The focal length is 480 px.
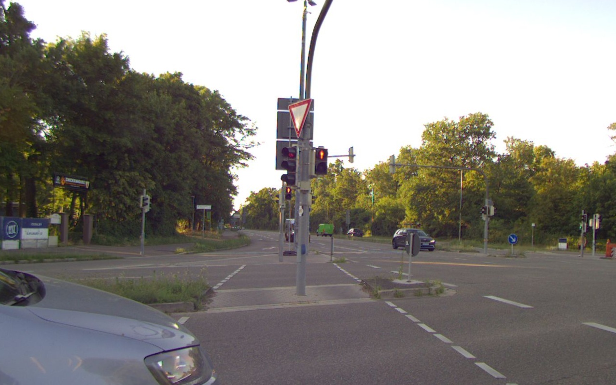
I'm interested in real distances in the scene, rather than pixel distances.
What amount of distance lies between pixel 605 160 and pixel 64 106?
220ft

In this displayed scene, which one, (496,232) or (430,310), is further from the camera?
(496,232)

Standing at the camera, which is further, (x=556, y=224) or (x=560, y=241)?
(x=556, y=224)

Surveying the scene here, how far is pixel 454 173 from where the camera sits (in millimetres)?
73121

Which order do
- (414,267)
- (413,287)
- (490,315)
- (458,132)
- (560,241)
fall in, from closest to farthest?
(490,315) < (413,287) < (414,267) < (560,241) < (458,132)

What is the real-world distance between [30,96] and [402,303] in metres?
27.9

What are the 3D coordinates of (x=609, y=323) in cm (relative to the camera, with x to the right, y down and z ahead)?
(472, 198, 741)

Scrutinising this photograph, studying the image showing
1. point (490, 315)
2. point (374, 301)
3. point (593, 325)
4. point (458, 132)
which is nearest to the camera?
point (593, 325)

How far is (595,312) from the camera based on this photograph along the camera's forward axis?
27.8ft

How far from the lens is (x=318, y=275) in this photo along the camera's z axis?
13.1m

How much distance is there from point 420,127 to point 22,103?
6231 centimetres

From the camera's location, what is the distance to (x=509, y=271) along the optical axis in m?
16.0

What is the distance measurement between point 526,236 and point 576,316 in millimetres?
54502

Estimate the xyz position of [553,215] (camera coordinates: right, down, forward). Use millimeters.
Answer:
(30612, 2851, 59785)

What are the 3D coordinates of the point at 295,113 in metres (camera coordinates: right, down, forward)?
(-0.26, -1.59, 10.12)

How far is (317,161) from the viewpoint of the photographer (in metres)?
10.1

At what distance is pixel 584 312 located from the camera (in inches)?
332

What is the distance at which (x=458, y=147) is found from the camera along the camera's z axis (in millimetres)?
72581

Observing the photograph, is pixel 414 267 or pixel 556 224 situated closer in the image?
pixel 414 267

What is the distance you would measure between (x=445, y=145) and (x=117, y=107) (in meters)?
52.1

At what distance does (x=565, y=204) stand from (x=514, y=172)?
52.2 feet

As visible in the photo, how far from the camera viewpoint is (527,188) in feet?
236

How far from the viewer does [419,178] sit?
75.4m
